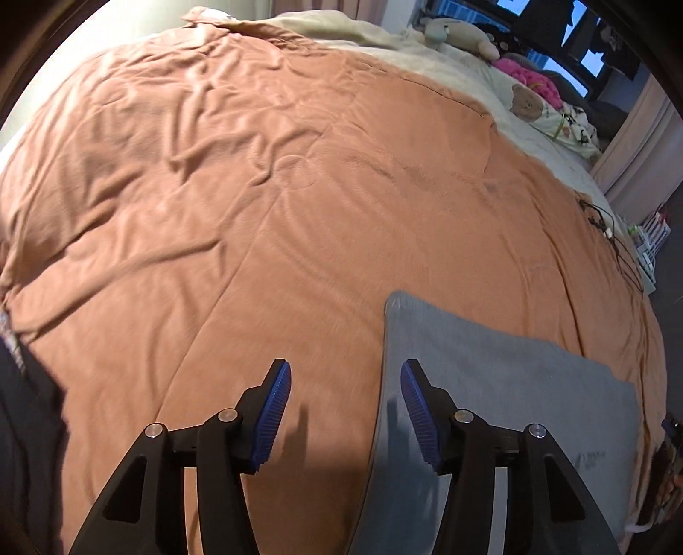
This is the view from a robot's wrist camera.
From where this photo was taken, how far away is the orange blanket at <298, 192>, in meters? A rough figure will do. roughly 0.26 meters
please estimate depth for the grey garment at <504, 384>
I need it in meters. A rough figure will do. roughly 0.20 meters
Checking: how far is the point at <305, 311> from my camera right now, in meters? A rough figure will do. roughly 0.21 meters
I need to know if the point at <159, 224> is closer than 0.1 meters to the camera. no
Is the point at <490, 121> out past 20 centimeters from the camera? yes
